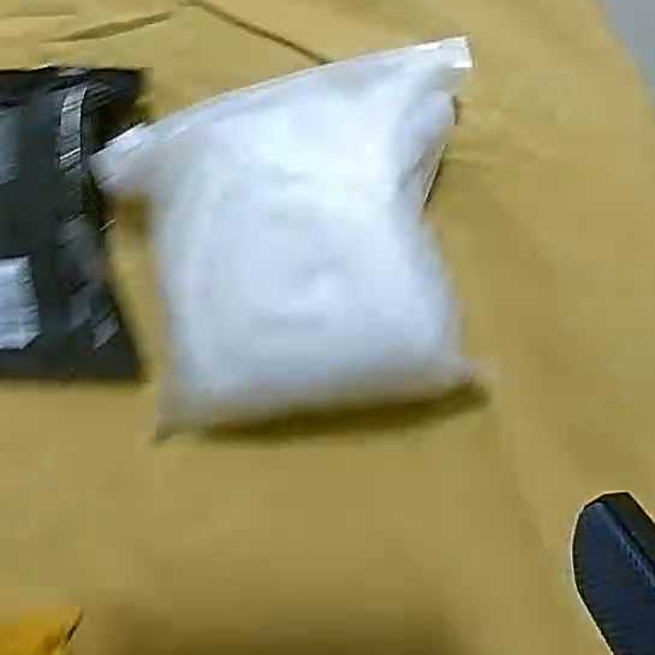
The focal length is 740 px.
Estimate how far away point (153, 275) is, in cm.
26.7
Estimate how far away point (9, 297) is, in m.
0.270
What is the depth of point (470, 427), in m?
0.241
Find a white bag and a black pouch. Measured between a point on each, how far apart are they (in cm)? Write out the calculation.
White bag: pixel (299, 271), depth ≈ 20.9 cm
Black pouch: pixel (31, 303), depth ≈ 26.7 cm
Offset in the image plane ≈ 9.7 cm
Depth offset = 26.7 − 20.9 = 5.8 cm
Distance = √(offset in the image plane² + depth offset²) = √(9.7² + 5.8²) = 11.3 cm
